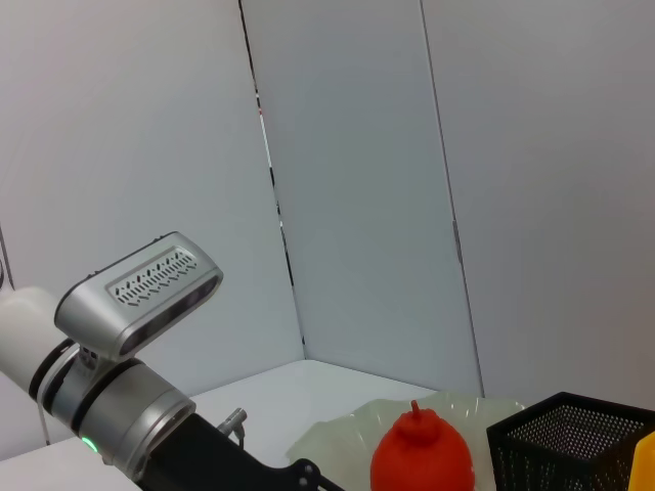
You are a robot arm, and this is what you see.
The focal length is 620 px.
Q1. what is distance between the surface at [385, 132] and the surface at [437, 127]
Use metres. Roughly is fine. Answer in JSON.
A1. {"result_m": 0.09}

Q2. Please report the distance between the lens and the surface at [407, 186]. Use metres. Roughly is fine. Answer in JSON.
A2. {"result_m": 0.74}

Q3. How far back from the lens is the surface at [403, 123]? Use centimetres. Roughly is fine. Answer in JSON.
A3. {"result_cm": 72}

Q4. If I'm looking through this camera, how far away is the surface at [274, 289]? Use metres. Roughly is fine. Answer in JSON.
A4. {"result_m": 1.01}

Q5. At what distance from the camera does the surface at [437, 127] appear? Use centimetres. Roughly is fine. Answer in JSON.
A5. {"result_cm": 68}

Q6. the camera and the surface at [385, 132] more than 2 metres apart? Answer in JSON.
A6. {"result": false}

